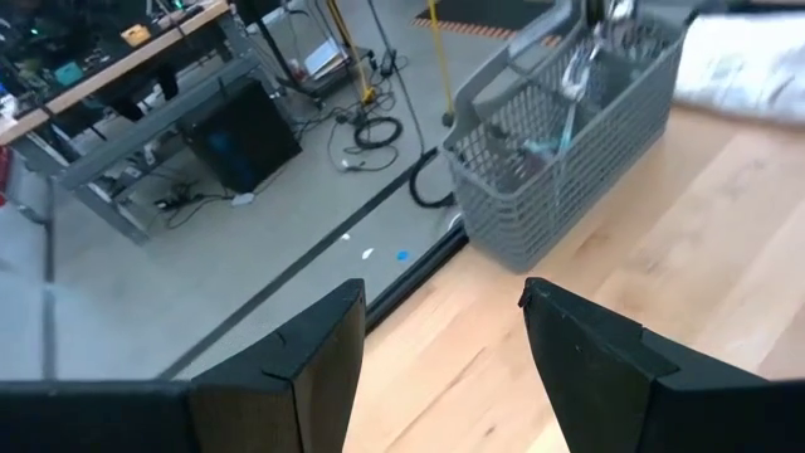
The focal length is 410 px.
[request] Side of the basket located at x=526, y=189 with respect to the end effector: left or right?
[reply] Right, I think.
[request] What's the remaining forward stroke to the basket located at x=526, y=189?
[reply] About 0.273 metres along the axis.
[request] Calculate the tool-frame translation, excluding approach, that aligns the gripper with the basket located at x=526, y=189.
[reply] Move 0.101 metres to the right and 0.038 metres down.
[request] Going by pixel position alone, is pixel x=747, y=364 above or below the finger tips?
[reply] In the image, pixel x=747, y=364 is below the finger tips.
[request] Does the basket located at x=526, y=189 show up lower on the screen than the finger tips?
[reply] No.
